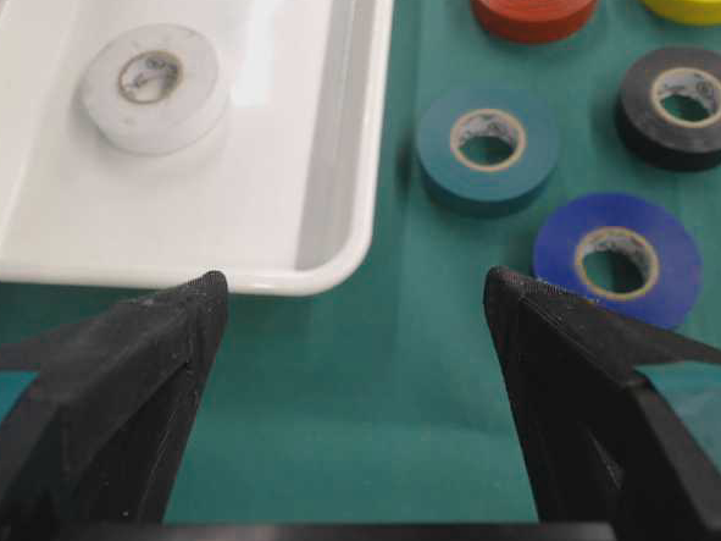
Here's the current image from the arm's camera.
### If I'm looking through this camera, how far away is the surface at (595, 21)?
About 43.6 cm from the camera.

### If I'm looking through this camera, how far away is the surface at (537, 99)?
About 40.0 cm from the camera.

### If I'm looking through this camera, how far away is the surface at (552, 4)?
About 42.0 cm from the camera.

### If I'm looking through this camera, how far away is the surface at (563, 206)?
About 36.8 cm from the camera.

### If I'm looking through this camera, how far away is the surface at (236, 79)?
About 43.8 cm from the camera.

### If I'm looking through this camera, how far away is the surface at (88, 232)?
About 40.1 cm from the camera.

